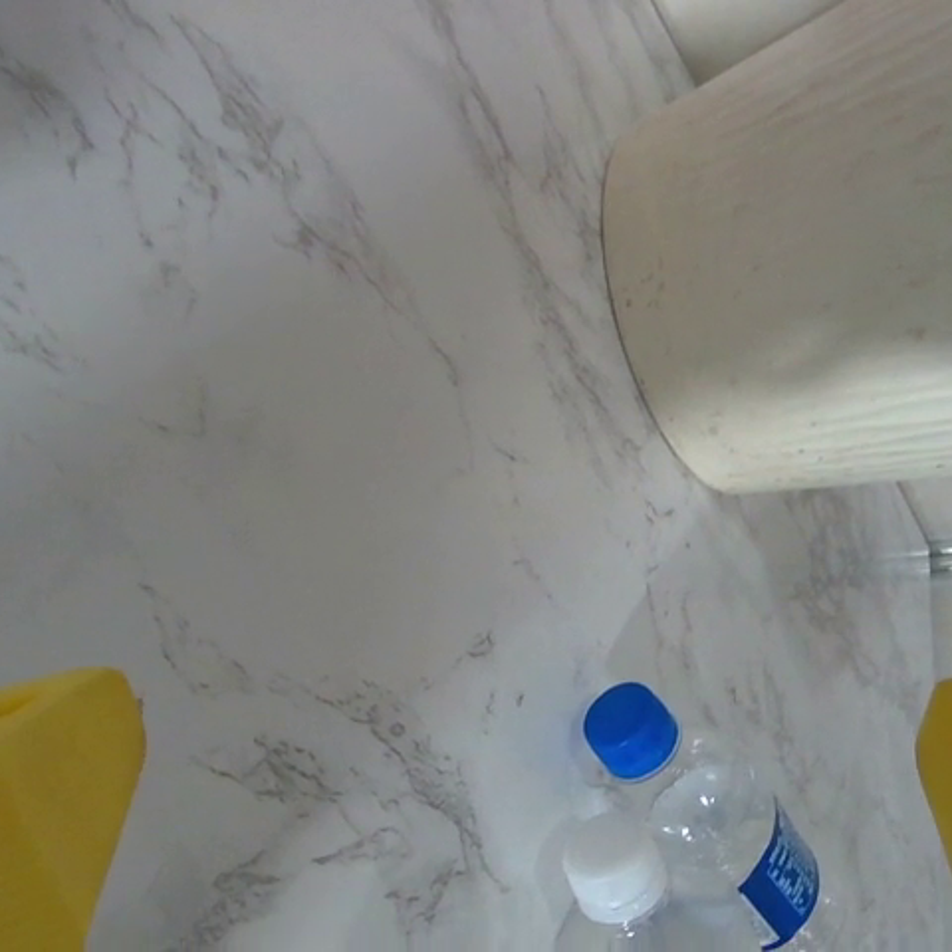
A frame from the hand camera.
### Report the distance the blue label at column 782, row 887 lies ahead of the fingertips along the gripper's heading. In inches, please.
~4.1 in

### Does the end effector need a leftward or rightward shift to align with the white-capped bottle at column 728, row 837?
right

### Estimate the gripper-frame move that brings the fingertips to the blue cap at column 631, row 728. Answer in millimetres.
35 mm to the right, 133 mm down, 119 mm forward

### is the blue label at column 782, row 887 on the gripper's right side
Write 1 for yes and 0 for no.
1

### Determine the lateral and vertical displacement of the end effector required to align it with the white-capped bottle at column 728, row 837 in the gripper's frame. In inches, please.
2.8 in to the right, 6.9 in down

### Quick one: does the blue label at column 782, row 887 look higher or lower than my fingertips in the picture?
lower

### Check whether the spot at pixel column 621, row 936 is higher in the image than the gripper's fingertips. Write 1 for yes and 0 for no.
0

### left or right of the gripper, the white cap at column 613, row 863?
right

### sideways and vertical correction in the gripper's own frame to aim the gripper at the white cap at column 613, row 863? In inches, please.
1.0 in to the right, 5.8 in down

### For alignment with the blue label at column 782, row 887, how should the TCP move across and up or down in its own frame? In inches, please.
3.7 in to the right, 7.8 in down

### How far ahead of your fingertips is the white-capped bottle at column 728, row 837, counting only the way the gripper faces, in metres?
~0.108 m

